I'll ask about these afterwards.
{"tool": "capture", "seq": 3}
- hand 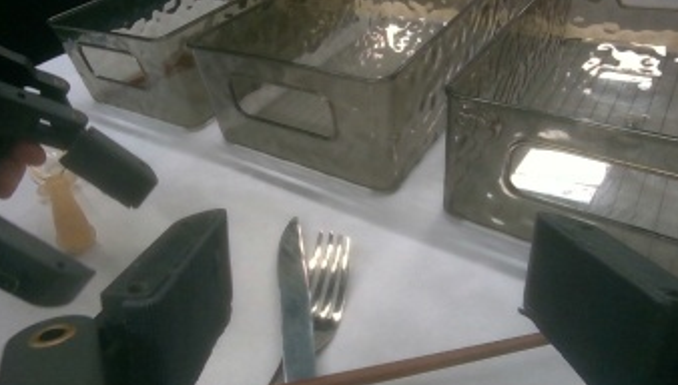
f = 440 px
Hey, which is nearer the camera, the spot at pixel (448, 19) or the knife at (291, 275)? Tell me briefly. the knife at (291, 275)
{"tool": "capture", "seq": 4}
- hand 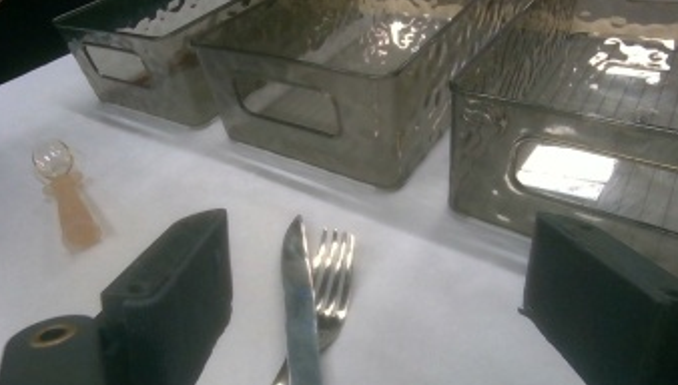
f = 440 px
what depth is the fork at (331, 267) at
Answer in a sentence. It's about 0.229 metres away.
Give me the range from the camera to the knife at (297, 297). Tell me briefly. Approximately 0.208 metres.
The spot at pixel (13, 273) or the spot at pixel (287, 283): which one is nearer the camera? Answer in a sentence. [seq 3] The spot at pixel (13, 273) is nearer.
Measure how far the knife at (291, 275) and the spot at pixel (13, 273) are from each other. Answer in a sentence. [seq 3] My estimate is 0.115 metres.
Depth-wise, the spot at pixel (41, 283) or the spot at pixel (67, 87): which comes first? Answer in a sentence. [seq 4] The spot at pixel (41, 283) is closer.
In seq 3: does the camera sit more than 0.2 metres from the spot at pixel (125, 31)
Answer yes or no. yes
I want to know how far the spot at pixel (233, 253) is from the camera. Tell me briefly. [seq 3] 0.247 metres, roughly.
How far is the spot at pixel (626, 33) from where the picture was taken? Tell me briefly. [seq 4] Roughly 0.368 metres from the viewpoint.
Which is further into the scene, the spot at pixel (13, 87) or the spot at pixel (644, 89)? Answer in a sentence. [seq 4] The spot at pixel (13, 87) is the farther one.
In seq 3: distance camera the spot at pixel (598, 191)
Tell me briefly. Close to 0.245 metres.
